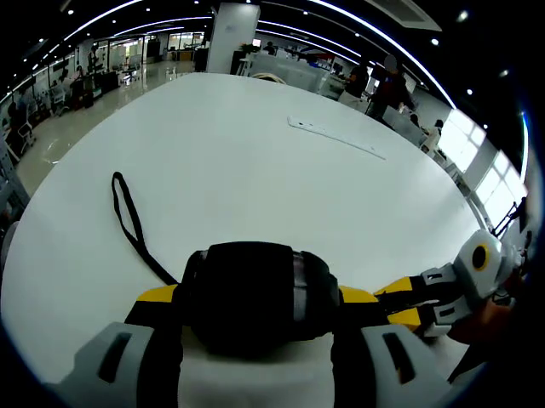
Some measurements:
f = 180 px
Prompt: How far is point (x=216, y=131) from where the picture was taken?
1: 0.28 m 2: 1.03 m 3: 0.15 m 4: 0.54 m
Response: 1

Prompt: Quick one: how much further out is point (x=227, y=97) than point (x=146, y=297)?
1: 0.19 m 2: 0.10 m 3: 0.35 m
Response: 3

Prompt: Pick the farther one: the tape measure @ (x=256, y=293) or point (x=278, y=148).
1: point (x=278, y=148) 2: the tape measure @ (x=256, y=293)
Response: 1

